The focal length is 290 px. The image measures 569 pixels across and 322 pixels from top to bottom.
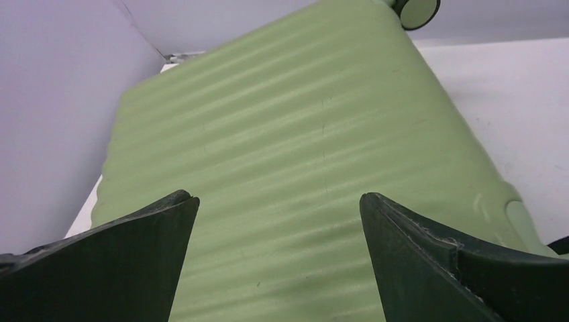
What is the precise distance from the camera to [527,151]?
412 millimetres

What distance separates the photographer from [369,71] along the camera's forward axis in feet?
0.921

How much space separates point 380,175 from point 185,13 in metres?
0.728

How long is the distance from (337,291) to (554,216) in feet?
1.156

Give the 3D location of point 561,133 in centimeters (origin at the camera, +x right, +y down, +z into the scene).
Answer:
(39.5, -3.8, 40.6)

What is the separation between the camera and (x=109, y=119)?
2.690ft

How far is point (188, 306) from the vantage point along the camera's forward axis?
232mm

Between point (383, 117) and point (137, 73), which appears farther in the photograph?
point (137, 73)

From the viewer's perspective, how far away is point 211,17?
0.731m

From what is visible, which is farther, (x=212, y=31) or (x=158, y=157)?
(x=212, y=31)

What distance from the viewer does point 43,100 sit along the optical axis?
2.219 ft

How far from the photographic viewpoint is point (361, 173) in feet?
0.764

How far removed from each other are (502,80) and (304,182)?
0.443 meters

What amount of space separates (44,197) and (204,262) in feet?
2.242

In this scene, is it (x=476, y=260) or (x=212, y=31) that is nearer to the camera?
(x=476, y=260)

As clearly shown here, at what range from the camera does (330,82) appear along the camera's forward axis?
0.958 feet

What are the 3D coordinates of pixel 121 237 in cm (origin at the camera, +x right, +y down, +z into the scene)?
(-4.7, 2.3, 8.4)

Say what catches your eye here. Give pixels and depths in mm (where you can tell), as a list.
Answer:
- green hub [416, 10]
- ribbed shell [302, 147]: 266 mm
